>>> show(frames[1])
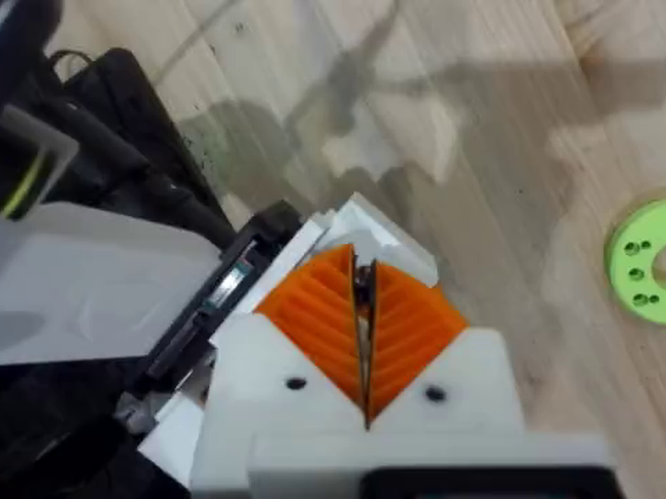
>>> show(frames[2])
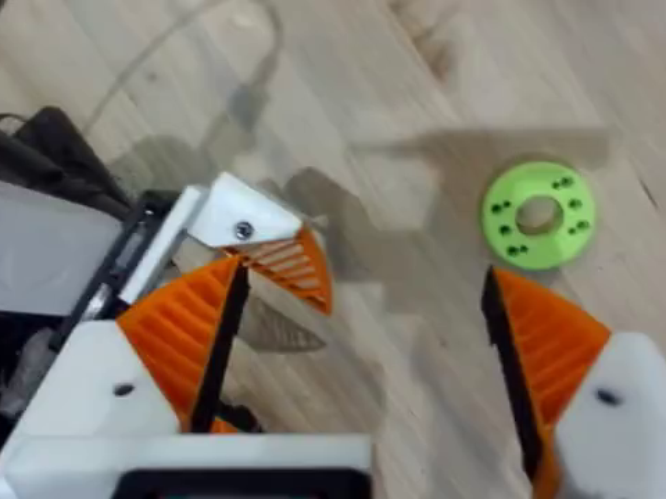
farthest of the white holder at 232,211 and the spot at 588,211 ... The spot at 588,211
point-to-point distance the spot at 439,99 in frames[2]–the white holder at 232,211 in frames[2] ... 22.1 cm
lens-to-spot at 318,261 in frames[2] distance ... 30.0 cm
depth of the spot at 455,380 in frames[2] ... 45.8 cm
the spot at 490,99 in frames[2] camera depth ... 40.6 cm
